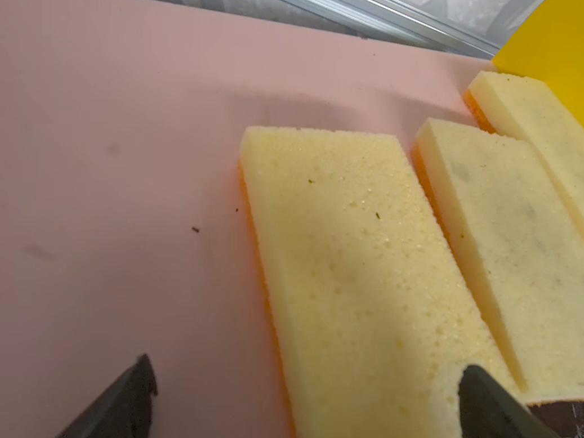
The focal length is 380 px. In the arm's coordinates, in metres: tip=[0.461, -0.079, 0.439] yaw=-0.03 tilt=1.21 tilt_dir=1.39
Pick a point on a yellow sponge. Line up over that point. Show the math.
Yellow sponge: at (379, 324)
Spot straight below the gripper: (294, 395)
Gap right in the image ≈ 0.025 m
Gap up in the image ≈ 0.018 m
Image right, in the arm's axes = (cos(yaw), sin(yaw)) = (cos(-0.03), sin(-0.03)) = (1.000, -0.030)
Image up, in the arm's axes = (-sin(yaw), cos(yaw)) = (0.030, 1.000)
Move = gap right × image right + gap up × image up = 0.025 × (1.000, -0.030) + 0.018 × (0.030, 1.000) = (0.026, 0.017) m
Target = tip + move = (0.461, -0.079) + (0.026, 0.017) = (0.487, -0.062) m
Length of the move = √(0.026² + 0.017²) = 0.031 m
Lined up already (within 0.02 m)? 0.031 ≥ 0.02, so no
